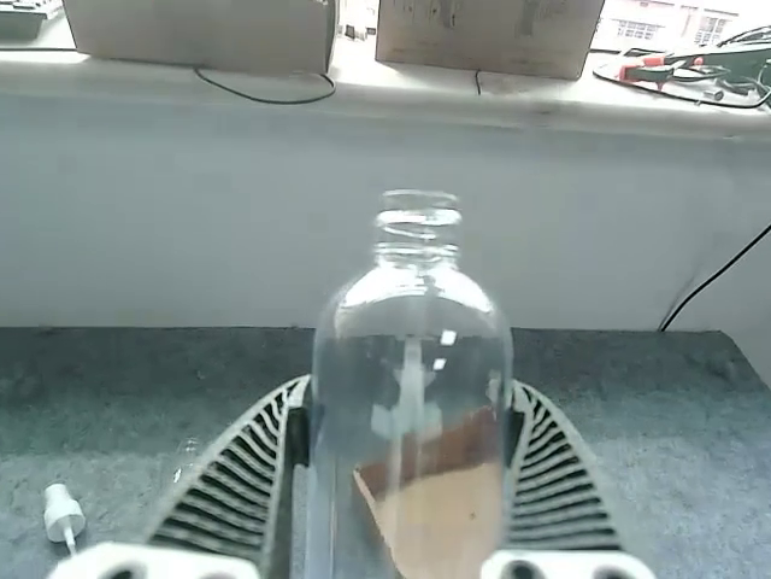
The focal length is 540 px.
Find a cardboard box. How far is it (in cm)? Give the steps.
Pixel: (512, 36)
Edges: (377, 39), (590, 39)
Apparent size = 590 - 377 = 213 px
Physical size ≈ 17.4 cm
Distance from the camera = focal length × physical size / apparent size = 540 × 17.4 / 213 = 44.1 cm
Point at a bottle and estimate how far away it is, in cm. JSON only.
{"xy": [411, 386], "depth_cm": 11.1}
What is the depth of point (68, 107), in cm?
43.2
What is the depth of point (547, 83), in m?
0.453
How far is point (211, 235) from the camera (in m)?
0.515
